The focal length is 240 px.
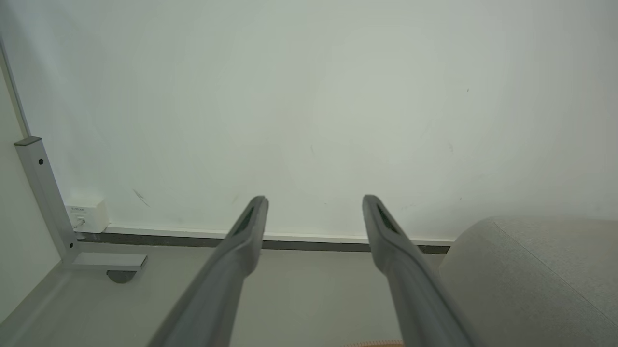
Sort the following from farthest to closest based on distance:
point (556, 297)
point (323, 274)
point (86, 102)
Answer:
point (323, 274) > point (86, 102) > point (556, 297)

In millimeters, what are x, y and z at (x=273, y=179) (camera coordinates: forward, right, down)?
(676, -102, -16)

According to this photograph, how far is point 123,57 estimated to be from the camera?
490 mm

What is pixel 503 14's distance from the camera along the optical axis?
53.5 centimetres

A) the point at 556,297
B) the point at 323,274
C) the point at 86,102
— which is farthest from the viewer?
the point at 323,274

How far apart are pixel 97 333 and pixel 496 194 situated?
47.47 inches

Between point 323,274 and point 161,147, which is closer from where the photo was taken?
point 161,147

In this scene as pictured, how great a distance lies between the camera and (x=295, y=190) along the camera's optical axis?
70.3cm

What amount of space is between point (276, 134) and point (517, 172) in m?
0.814

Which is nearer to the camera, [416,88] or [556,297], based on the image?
[556,297]

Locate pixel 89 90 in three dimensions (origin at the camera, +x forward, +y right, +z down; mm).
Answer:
(510, -503, -216)

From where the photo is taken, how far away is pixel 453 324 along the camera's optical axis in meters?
0.051

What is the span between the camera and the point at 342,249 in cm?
83.5

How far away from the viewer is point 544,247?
0.458 meters

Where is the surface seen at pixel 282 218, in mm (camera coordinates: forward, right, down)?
(745, -83, 108)

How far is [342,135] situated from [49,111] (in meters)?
0.715

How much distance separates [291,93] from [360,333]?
0.630m

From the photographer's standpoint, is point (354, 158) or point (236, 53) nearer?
point (236, 53)

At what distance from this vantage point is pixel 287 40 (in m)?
0.517

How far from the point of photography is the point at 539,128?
696 millimetres

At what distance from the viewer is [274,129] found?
60.9cm

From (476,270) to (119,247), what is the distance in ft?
3.179

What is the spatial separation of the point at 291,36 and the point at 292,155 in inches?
11.21
